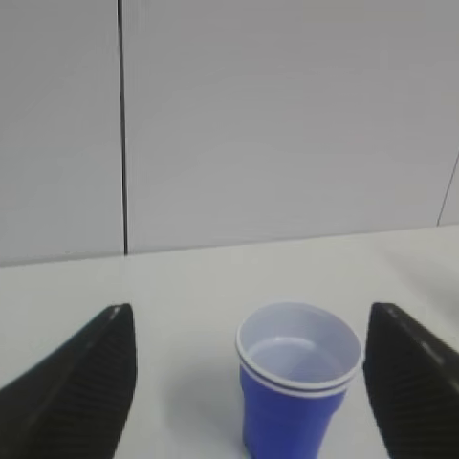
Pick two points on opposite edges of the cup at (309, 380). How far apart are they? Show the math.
Physical size ~ 6.0 cm
Opposite edges: (240, 380), (350, 380)
Size in the image = 350 - 240 = 110 px
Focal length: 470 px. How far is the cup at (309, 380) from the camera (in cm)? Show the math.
Depth = focal length * physical size / size in the image = 470 * 6.0 / 110 = 25.6 cm
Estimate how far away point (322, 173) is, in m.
0.524
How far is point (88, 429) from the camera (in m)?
0.088
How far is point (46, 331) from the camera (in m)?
0.380
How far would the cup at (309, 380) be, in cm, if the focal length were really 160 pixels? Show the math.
Depth = focal length * physical size / size in the image = 160 * 6.0 / 110 = 8.7 cm
